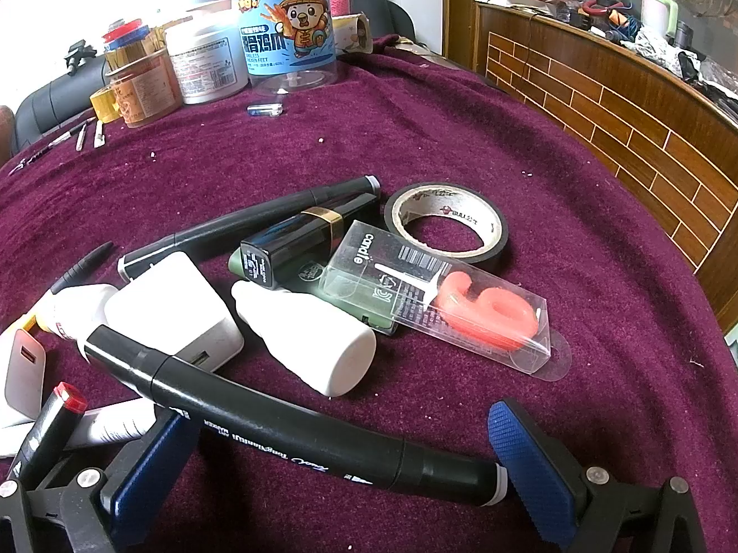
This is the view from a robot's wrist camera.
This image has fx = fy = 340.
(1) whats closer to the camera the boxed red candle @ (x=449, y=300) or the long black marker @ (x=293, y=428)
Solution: the long black marker
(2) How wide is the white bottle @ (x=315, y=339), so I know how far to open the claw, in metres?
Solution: 0.025 m
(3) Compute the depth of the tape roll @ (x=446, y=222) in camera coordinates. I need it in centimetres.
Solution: 17.2 cm
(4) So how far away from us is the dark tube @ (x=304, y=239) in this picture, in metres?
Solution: 0.130 m
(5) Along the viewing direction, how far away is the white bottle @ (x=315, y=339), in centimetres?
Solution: 10.7 cm
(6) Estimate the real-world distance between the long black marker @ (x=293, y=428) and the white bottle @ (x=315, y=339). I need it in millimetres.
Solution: 29 mm
